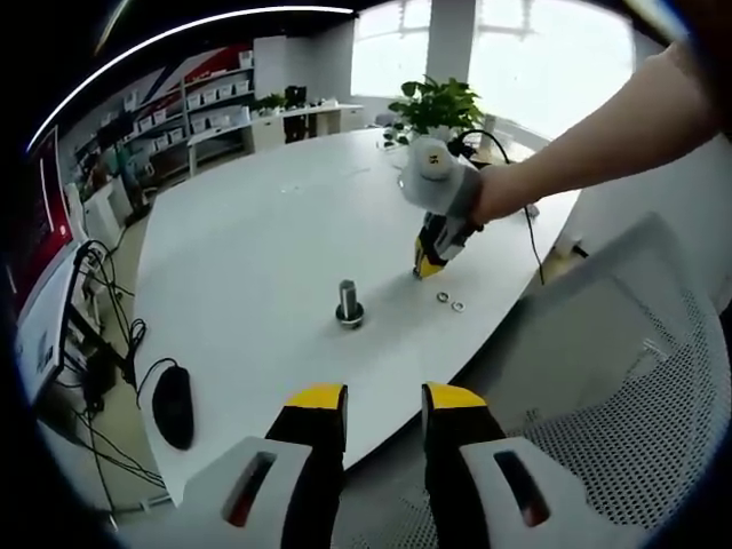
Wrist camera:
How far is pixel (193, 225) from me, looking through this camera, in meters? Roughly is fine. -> 0.48 meters
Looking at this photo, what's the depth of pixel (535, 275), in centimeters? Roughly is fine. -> 41 centimeters
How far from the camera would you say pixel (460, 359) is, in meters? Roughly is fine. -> 0.28 meters
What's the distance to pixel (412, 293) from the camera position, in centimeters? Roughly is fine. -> 36 centimeters
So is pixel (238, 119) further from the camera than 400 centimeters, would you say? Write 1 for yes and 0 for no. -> 0
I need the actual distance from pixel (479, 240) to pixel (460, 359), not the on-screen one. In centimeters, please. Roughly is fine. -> 28 centimeters
